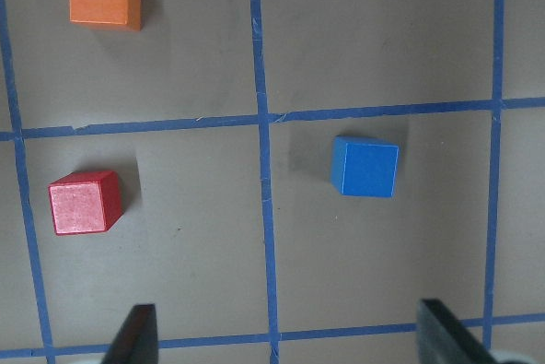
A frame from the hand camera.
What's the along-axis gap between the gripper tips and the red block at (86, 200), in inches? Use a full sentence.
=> Along the gripper's pointing direction, the red block at (86, 200) lies ahead of the fingertips by 8.9in.
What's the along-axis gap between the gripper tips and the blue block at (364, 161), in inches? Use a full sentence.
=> Along the gripper's pointing direction, the blue block at (364, 161) lies ahead of the fingertips by 9.0in.
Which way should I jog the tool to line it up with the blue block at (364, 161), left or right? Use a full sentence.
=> The blue block at (364, 161) is positioned to the gripper's right.
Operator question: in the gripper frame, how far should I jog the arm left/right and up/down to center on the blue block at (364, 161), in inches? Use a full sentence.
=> To center the blue block at (364, 161) on the tool axis, the gripper moves 3.5in right and 1.3in up.
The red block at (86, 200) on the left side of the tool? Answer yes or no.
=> yes
